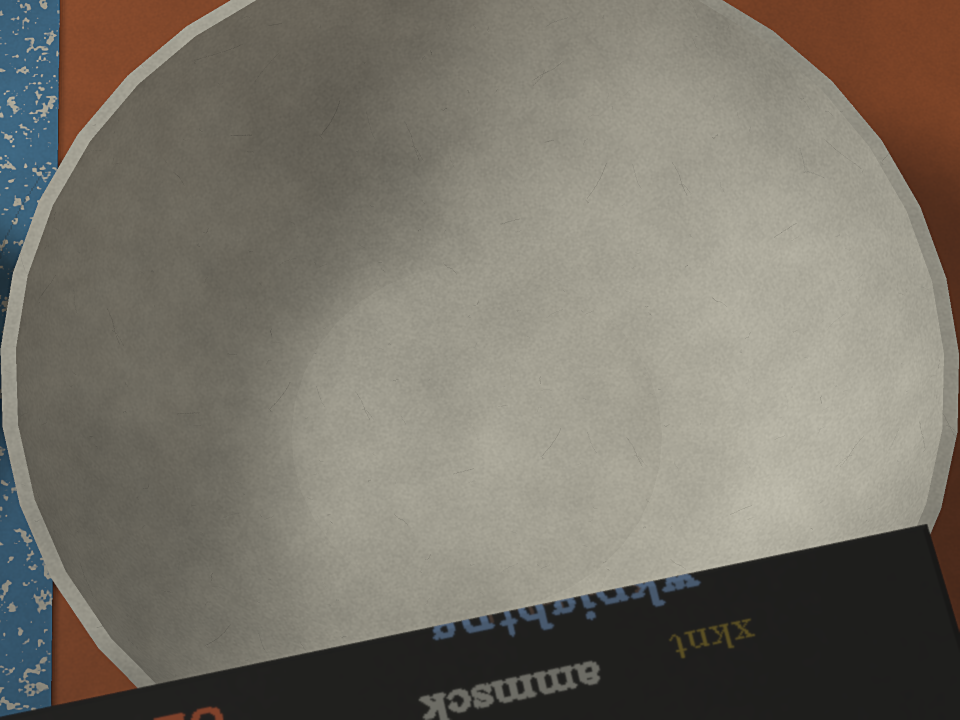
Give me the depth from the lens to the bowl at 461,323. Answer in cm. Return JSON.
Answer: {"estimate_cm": 60.2}
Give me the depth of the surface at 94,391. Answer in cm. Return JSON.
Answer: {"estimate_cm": 57.0}
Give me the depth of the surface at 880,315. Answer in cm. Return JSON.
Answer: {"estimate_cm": 57.2}
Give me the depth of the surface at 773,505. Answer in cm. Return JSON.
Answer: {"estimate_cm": 57.7}
